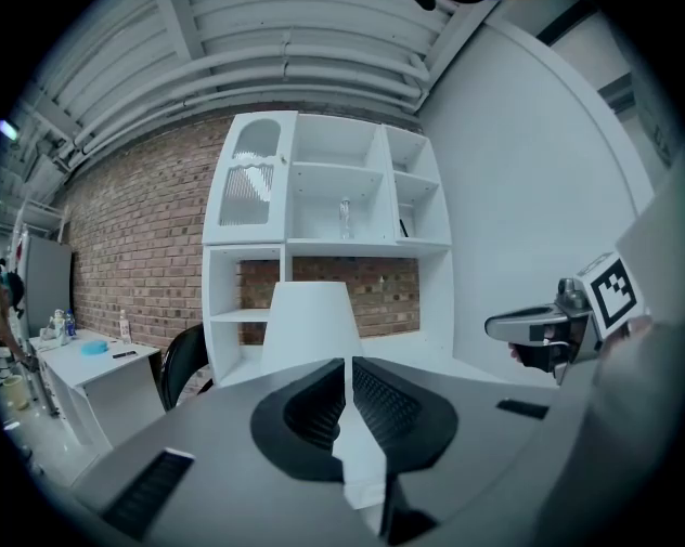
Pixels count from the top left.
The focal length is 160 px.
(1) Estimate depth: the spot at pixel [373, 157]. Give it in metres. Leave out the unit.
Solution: 0.712
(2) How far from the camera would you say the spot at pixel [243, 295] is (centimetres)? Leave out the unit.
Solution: 75.1
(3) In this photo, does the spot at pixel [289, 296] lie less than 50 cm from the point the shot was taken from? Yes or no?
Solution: yes
